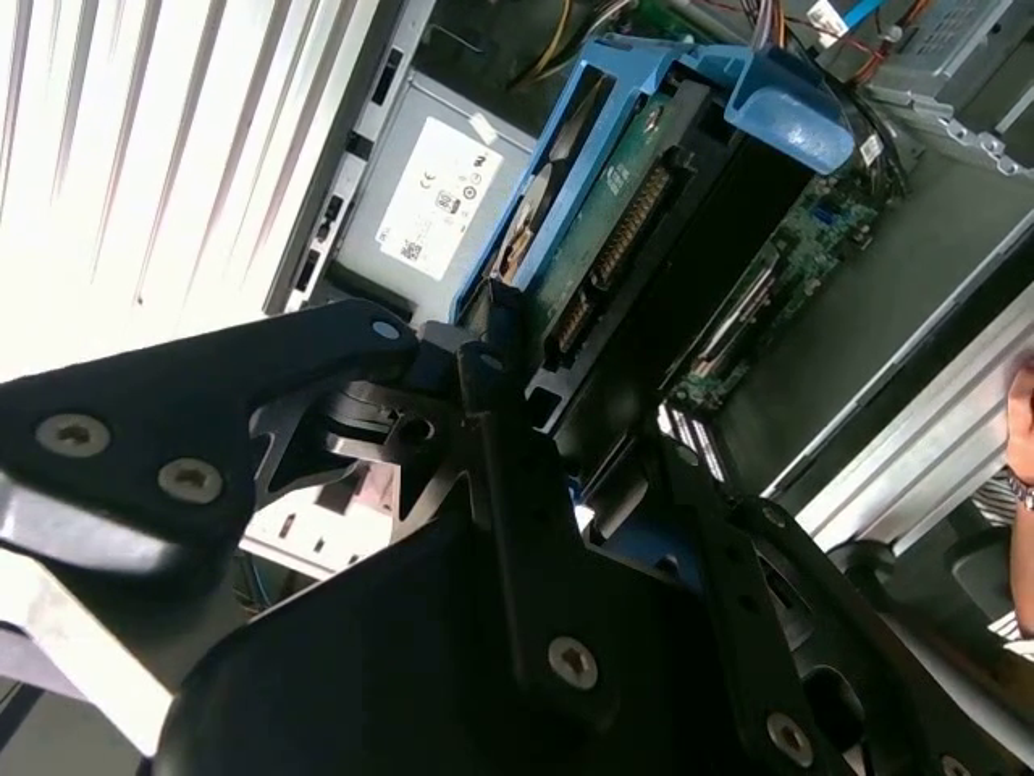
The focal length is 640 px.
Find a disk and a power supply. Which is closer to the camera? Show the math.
Disk: at (622, 210), depth ≈ 11.9 cm
Power supply: at (428, 185), depth ≈ 34.0 cm
Depths: 11.9 < 34.0
Closer to the camera: disk
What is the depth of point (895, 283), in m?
0.426
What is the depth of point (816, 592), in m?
0.102
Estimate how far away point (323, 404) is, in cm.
10.4
